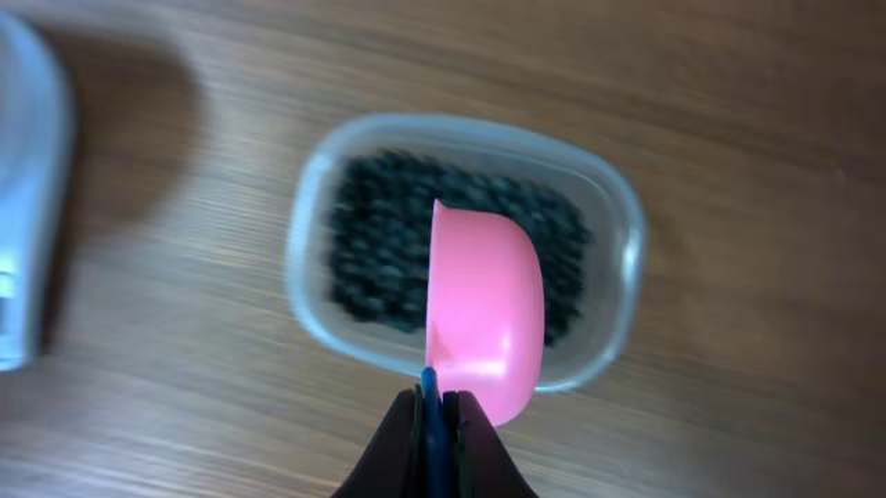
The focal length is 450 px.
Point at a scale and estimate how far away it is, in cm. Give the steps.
Location: (35, 94)
Edge pixels: (36, 33), (36, 353)
Apparent size = 353 - 33 = 320 px
Physical size ~ 19.8 cm
Depth = focal length * physical size / apparent size = 450 * 19.8 / 320 = 27.8 cm
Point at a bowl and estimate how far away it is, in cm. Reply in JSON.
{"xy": [487, 147], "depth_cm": 21.6}
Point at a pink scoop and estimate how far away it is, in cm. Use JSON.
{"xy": [485, 345], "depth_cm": 12.1}
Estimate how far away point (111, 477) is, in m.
0.282
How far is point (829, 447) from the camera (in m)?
0.277
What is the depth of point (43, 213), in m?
0.269
